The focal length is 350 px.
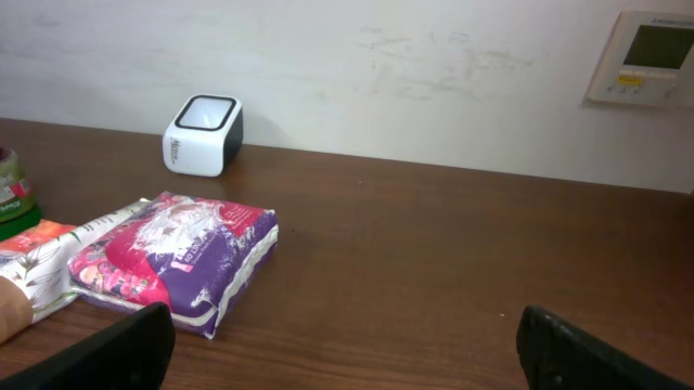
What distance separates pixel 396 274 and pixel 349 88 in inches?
13.23

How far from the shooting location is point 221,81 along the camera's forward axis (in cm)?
59.0

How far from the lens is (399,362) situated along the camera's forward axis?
10.90 inches

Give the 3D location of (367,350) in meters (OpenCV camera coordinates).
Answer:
(0.019, 0.127, 0.283)

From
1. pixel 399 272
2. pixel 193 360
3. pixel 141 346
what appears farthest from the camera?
pixel 399 272

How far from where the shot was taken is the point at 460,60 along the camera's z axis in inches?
21.31

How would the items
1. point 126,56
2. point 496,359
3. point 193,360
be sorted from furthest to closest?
point 126,56
point 496,359
point 193,360

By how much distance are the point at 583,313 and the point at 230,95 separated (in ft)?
1.894

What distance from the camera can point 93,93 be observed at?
0.621 m

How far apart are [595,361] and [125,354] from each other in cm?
9.6

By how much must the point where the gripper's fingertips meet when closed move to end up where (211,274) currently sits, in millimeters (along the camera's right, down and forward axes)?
(-102, 28, 176)

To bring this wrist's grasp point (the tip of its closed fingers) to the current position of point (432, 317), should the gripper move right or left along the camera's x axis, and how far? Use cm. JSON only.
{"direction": "right", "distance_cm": 8.0}

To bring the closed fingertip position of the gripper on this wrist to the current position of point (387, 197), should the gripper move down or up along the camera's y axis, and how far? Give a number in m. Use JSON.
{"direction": "up", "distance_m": 0.029}

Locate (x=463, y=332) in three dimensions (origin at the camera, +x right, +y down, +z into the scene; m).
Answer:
(0.105, 0.122, 0.308)

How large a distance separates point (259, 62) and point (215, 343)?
44.5 cm

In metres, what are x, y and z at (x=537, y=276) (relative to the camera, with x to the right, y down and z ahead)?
(0.211, 0.091, 0.382)

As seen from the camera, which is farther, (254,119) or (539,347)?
(254,119)

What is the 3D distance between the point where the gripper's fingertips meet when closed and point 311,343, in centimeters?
21.1

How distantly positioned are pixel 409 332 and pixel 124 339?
0.266 meters

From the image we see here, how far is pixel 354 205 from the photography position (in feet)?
1.581

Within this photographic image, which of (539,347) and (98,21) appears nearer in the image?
(539,347)

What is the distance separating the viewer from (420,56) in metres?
0.544

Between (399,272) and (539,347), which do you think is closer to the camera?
(539,347)

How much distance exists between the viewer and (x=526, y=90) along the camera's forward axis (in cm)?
55.4

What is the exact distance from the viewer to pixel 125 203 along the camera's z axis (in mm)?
441

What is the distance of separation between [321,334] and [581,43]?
1.802 ft

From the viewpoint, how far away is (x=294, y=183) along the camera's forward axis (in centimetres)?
52.2
